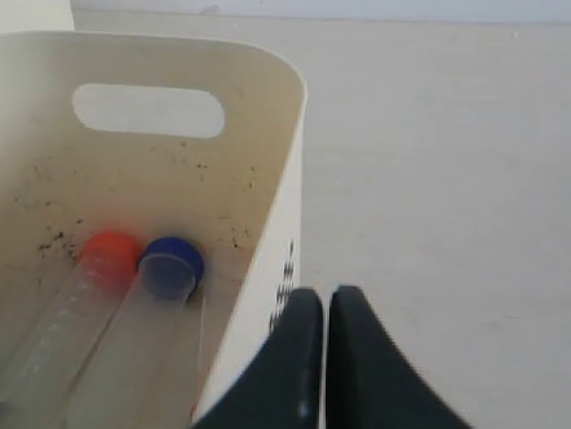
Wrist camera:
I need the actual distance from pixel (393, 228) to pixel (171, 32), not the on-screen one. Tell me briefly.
Around 36.2 centimetres.
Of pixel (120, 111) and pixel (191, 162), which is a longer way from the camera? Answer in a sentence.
My answer is pixel (120, 111).
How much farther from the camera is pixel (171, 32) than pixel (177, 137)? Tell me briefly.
Something like 32.2 centimetres.
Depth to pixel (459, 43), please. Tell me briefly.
Looks like 60.3 centimetres.
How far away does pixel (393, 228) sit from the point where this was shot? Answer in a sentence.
It's about 40.4 centimetres away.
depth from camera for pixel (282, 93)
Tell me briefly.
About 27.7 centimetres from the camera.
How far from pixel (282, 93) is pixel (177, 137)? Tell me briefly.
Just about 7.3 centimetres.
